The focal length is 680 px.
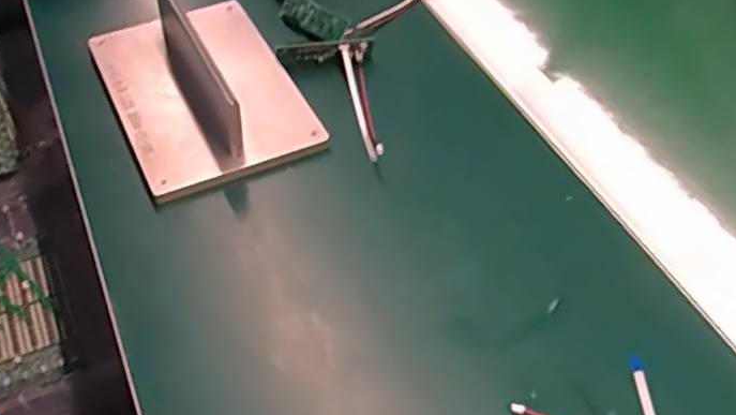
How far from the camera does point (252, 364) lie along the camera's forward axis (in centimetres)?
40.7

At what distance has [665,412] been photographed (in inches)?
15.73

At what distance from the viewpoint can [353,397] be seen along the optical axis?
40.0 centimetres

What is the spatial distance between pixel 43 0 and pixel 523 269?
51.7 centimetres

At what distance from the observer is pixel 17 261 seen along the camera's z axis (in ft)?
2.280

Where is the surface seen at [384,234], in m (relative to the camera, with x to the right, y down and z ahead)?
(0.010, 0.019, 0.482)

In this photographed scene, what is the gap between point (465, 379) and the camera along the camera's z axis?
41.2cm

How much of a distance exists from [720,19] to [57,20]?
744mm

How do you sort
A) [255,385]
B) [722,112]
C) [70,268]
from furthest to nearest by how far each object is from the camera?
[722,112] → [70,268] → [255,385]

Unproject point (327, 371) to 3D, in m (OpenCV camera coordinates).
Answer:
(-0.025, 0.100, 0.408)

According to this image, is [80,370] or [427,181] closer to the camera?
[427,181]

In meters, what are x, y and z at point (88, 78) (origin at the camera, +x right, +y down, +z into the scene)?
(-0.239, -0.110, 0.564)

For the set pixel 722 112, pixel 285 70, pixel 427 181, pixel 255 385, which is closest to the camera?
pixel 255 385

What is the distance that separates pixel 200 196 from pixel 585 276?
269mm

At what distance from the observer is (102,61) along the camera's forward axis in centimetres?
56.5

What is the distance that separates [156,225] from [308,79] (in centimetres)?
19.2

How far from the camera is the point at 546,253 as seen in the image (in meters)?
0.476

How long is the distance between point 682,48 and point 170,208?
0.696 m

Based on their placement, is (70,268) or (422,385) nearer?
(422,385)

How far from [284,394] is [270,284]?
7.9 cm

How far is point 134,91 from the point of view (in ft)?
1.790

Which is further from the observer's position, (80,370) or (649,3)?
(649,3)

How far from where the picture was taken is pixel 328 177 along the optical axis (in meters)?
0.513
